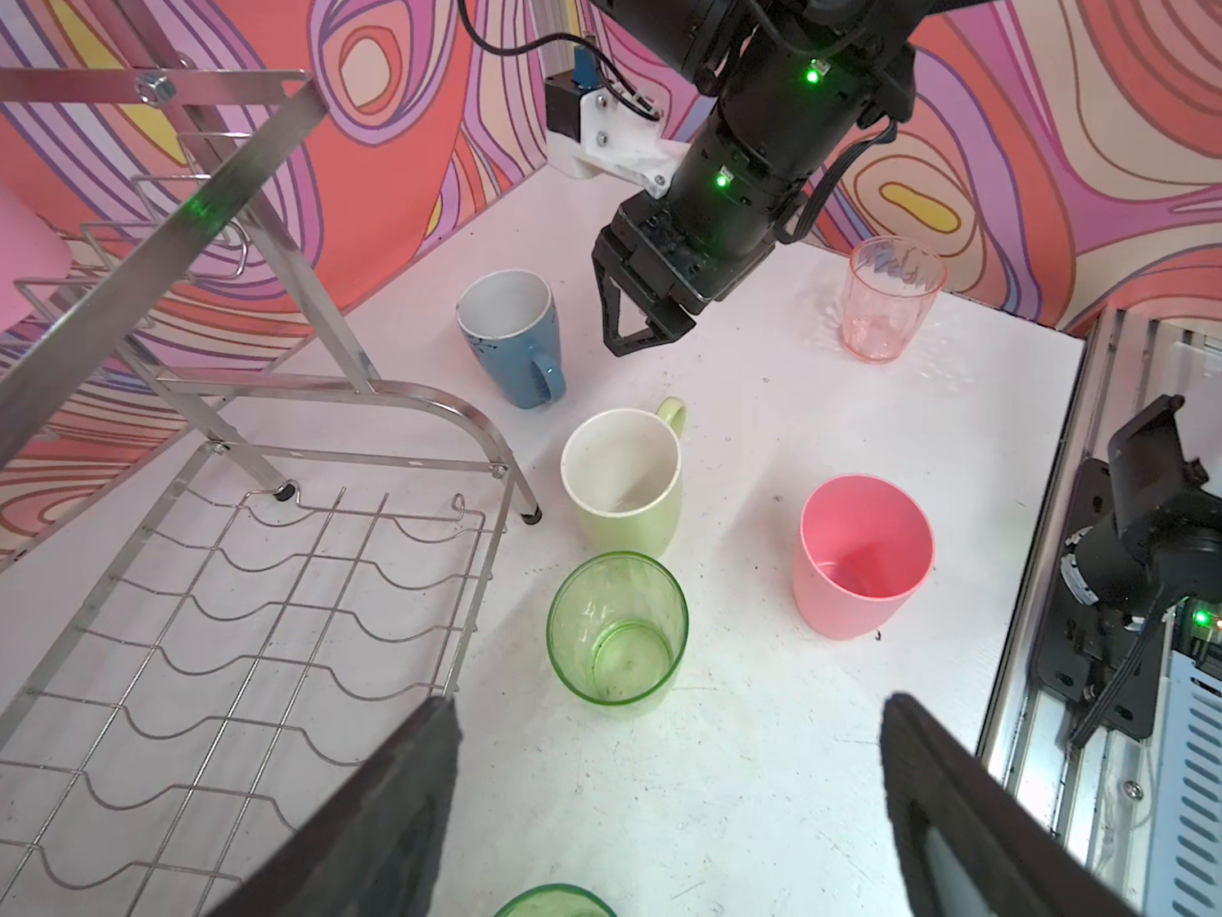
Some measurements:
If I poke the left side of the pinkish cup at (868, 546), as seen in the image, does it move closer to the blue mug at (513, 300)?
Answer: no
In the camera image, which way does the gripper travel when it goes straight from the pale green mug at (623, 448) over to the pinkish cup: right or left?
Answer: right
If you counted objects on each side of the photo's vertical midline, which side's count, left or right, would leave out the silver dish rack at (273, 621)?
Answer: right
